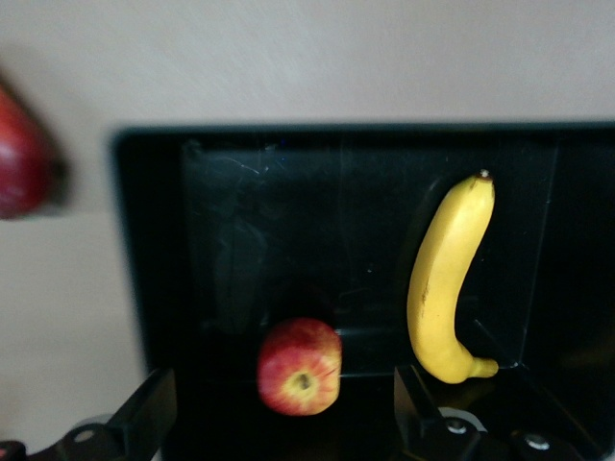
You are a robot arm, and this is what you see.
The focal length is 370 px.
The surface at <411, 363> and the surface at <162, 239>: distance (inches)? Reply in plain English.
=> In the real scene, the surface at <411, 363> and the surface at <162, 239> are separated by 9.8 in, point to point.
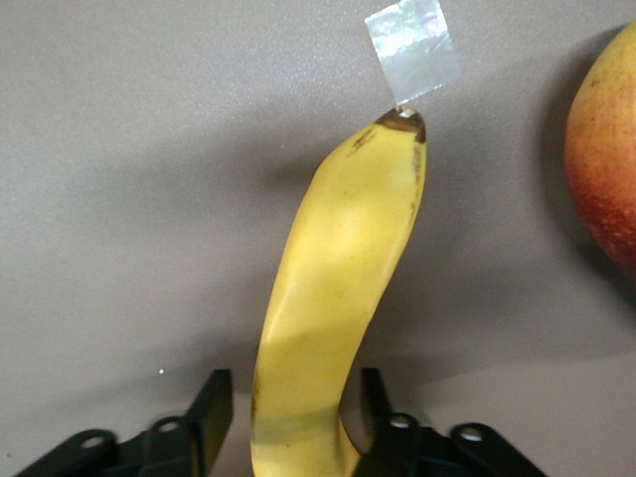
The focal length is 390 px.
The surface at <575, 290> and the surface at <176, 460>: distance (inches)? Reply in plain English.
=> In the real scene, the surface at <575, 290> and the surface at <176, 460> are separated by 6.0 in, point to point.
